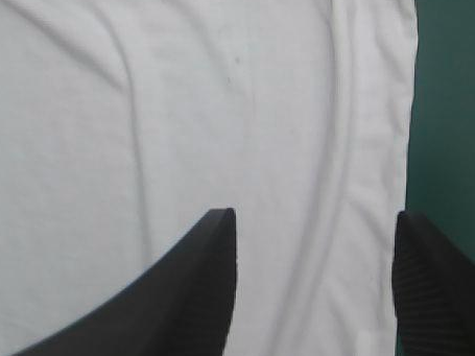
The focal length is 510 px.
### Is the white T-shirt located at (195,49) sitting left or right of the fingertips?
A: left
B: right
A

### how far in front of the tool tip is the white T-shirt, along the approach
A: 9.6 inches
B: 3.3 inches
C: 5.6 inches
A

